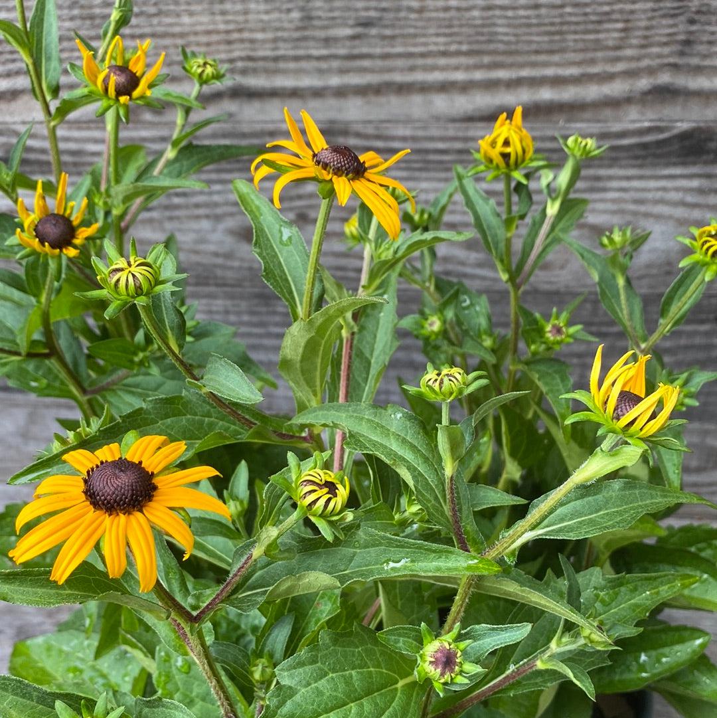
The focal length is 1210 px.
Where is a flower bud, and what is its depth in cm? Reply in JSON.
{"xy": [323, 492], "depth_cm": 33.7}
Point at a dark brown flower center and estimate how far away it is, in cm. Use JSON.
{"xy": [119, 487], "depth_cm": 32.7}
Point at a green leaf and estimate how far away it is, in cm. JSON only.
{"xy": [354, 565], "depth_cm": 34.6}
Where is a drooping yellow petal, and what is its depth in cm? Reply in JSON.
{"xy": [49, 533], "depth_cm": 32.3}
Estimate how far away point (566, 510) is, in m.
0.353
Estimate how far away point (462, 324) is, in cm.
50.2
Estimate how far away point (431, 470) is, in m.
0.353
